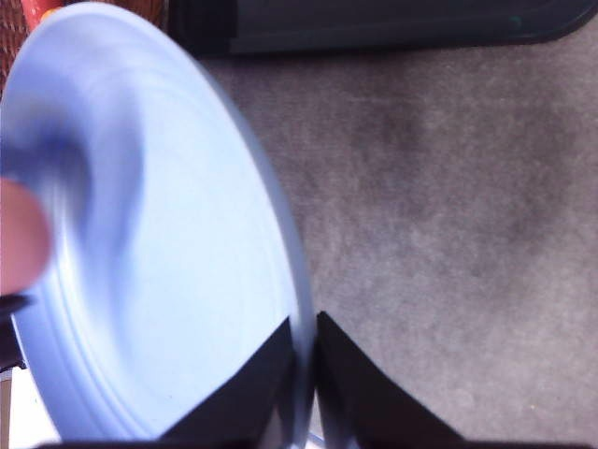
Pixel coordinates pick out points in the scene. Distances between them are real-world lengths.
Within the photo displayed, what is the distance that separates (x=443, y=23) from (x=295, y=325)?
0.513 feet

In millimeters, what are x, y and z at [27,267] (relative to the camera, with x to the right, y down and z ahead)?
(-133, 21, 202)

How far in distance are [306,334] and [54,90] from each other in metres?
0.146

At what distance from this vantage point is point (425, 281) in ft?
0.660

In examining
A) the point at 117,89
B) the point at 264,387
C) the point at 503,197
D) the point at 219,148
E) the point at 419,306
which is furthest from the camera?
the point at 419,306

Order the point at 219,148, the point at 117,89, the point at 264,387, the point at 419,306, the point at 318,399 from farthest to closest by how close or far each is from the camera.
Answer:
the point at 419,306 > the point at 117,89 > the point at 219,148 > the point at 318,399 > the point at 264,387

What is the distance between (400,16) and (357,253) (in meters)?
0.117

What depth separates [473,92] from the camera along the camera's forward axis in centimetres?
18.5

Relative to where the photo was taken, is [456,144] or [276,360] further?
[456,144]

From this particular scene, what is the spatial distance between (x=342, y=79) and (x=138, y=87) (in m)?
0.112

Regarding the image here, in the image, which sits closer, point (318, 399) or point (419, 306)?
point (318, 399)

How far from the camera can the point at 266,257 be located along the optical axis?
12.8 cm

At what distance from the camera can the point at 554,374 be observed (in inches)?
6.69

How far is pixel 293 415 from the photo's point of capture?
0.309ft

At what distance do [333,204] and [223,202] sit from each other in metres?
0.102

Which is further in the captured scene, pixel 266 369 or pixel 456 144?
pixel 456 144

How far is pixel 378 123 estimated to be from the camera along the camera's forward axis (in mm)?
213

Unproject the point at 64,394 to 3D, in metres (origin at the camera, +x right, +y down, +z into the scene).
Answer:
(-0.114, 0.080, 0.200)

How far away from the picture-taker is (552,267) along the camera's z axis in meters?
0.169

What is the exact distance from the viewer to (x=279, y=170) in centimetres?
25.4

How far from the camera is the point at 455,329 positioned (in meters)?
0.193

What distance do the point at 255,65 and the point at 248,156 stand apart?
19.0 centimetres

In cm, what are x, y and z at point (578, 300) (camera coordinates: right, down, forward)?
(10.5, 3.0, 16.4)
